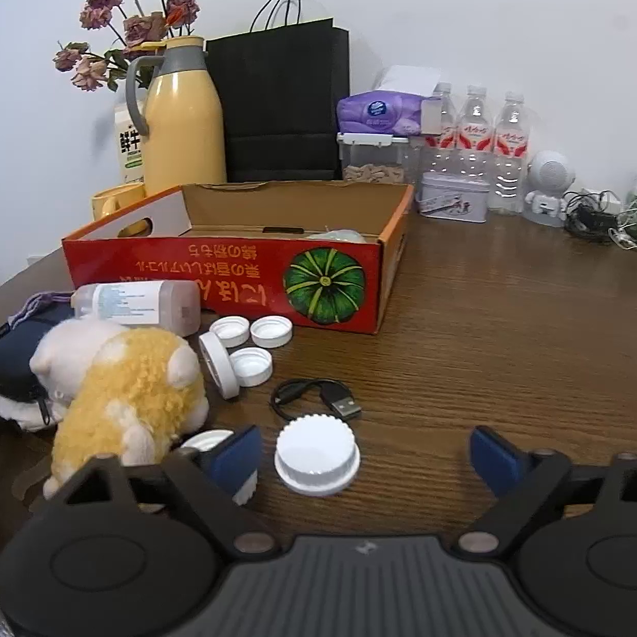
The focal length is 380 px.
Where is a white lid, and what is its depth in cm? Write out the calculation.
Pixel: (317, 454)
Opposite edges: (275, 449), (360, 461)
Size in pixels = √((360 - 275)² + (461 - 449)²) = 86 px
Actual size ≈ 4.1 cm
Depth = focal length × actual size / size in pixels = 380 × 4.1 / 86 = 18.1 cm
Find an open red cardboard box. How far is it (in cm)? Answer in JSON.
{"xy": [243, 272], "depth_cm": 26.6}
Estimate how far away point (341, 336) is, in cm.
27.7
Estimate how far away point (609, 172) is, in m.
0.571
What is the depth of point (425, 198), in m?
0.556
